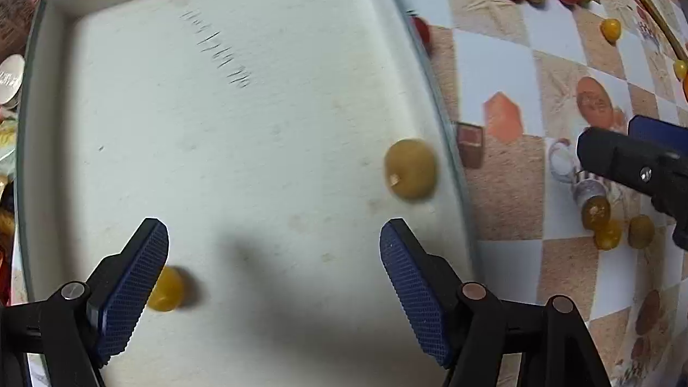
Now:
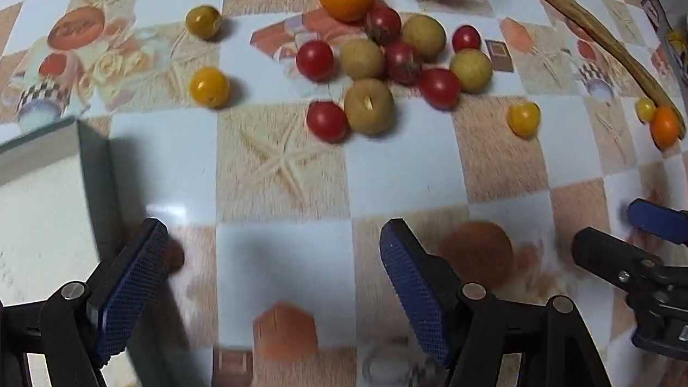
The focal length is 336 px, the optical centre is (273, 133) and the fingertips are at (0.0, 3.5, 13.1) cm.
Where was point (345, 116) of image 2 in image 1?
out of view
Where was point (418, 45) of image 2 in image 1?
out of view
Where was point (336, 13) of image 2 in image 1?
out of view
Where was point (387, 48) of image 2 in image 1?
out of view
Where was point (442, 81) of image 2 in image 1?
out of view
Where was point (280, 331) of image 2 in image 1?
[500, 116]
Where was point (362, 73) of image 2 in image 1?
out of view
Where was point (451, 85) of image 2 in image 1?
out of view
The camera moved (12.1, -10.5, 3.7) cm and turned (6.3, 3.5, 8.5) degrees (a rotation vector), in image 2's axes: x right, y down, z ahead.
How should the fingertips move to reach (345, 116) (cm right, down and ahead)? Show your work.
Same point in image 1: out of view, so can't triangulate
Estimated depth ~ 16.2 cm
Right of the camera = (x - centre x) * depth / focal length = (345 - 273) * 16.2 / 336 = 3.5 cm
Down from the camera = (y - centre y) * depth / focal length = (116 - 133) * 16.2 / 336 = -0.8 cm
From the fingertips = (right, down, depth) - fingertips = (3.5, -0.8, 16.2) - (0.0, 3.5, 13.1) = (3.5, -4.3, 3.1) cm
Between the fingers? no
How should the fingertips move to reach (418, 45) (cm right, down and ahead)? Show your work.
Same point in image 1: out of view, so can't triangulate
Estimated depth ~ 17.3 cm
Right of the camera ~ 8.2 cm
Down from the camera ~ -5.0 cm
From the fingertips = (right, down, depth) - fingertips = (8.2, -5.0, 17.3) - (0.0, 3.5, 13.1) = (8.2, -8.5, 4.2) cm
Between the fingers? no
